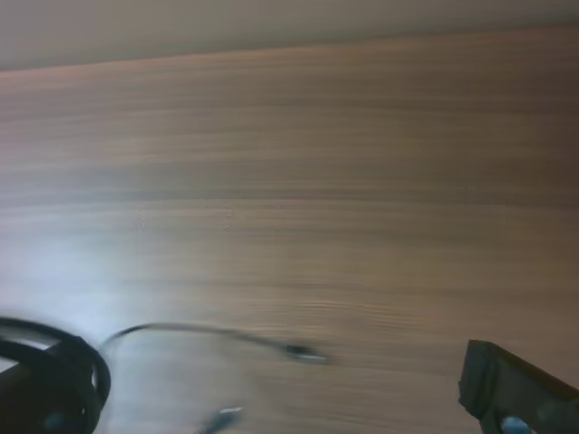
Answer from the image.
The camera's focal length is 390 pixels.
- Out of the spot at pixel (409, 125) and the spot at pixel (442, 306), which is closer in?
- the spot at pixel (442, 306)
- Camera-to-spot at pixel (403, 197) range?
- about 42.9 cm
- Could you tell me how far apart the spot at pixel (419, 82) and the spot at pixel (403, 197) really are?
- about 16.2 cm
- How do the spot at pixel (547, 218) and the spot at pixel (419, 82) compare, which is closer to the camera?
- the spot at pixel (547, 218)
